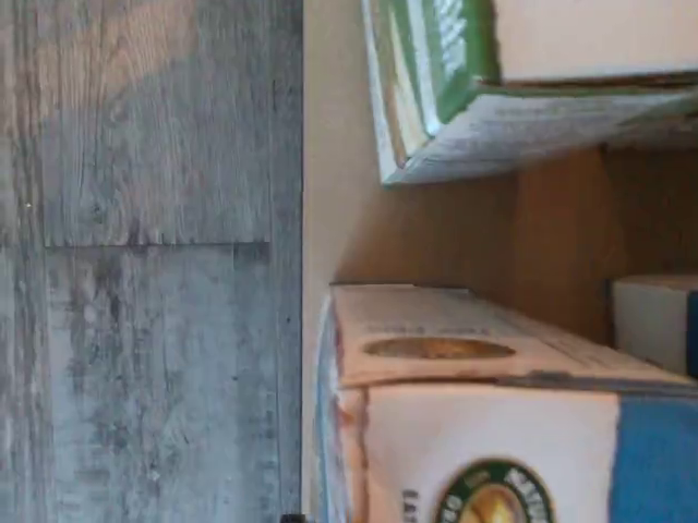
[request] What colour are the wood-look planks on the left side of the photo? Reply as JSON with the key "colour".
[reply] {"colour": "grey"}
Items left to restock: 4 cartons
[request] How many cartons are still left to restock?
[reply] There are 4 cartons left to restock.
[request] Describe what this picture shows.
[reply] A close view of several printed cartons on a light-brown surface, with grey wood-look planks to the left.
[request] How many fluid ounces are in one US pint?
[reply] One US pint contains 16 US fluid ounces.
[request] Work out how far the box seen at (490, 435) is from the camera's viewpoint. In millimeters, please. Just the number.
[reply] 110
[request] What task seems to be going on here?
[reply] Handling boxes on a shelf
